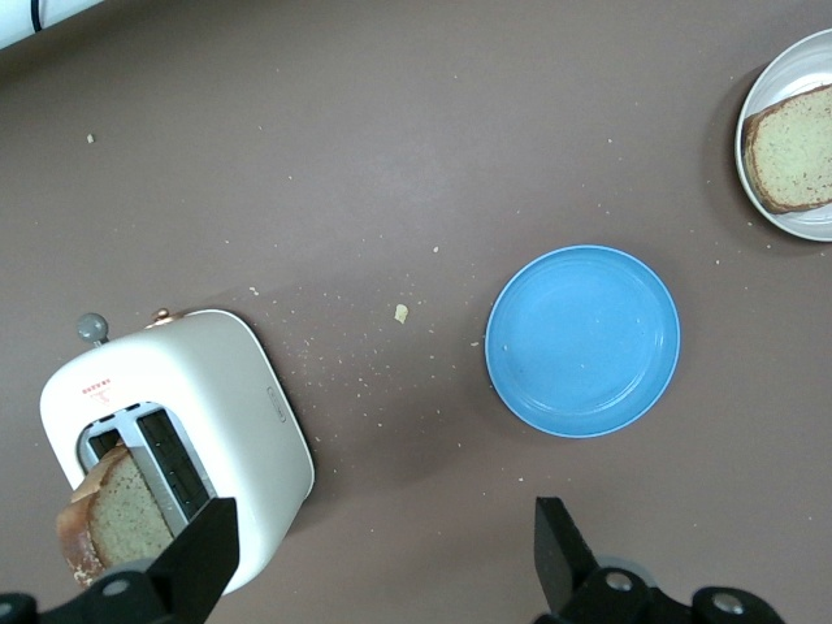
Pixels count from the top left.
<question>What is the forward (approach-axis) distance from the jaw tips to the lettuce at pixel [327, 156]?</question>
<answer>The camera can't see the lettuce from here.</answer>
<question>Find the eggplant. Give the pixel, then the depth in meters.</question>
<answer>No eggplant in view, so I can't say.</answer>
